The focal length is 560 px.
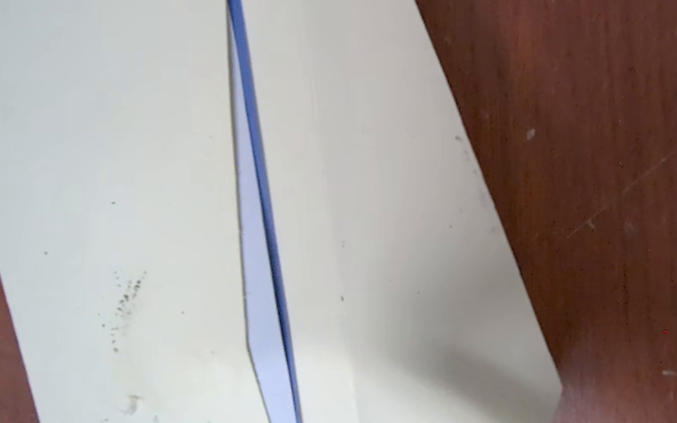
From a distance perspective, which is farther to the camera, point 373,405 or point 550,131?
point 373,405

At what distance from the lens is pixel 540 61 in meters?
0.116

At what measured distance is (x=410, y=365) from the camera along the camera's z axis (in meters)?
0.139

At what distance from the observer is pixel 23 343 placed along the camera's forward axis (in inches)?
7.55

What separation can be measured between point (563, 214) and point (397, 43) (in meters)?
0.051

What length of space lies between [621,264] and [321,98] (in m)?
0.078

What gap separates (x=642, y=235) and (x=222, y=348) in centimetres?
11.3

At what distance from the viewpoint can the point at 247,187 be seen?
150 millimetres

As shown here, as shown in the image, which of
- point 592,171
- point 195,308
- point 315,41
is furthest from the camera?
point 195,308

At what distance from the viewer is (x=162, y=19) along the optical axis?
0.498 ft

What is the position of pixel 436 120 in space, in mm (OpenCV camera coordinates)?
(23, -19, 126)

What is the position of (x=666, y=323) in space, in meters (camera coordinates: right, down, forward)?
(0.073, 0.023, 0.112)

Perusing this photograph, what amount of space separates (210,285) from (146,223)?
0.023 metres

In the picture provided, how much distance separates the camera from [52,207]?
177 mm

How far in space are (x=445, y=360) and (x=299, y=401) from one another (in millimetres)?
44

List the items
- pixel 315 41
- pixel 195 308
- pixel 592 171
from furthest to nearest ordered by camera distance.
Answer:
pixel 195 308 > pixel 315 41 > pixel 592 171

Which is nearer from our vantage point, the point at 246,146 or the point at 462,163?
the point at 462,163

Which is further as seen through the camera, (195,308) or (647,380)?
(195,308)

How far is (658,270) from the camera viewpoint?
4.39 inches

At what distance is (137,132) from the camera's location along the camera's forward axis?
161 millimetres

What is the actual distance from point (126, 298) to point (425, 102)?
101mm

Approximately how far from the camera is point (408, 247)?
0.439 feet

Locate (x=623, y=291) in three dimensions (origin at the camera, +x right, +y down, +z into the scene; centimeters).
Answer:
(6.4, 1.7, 11.5)
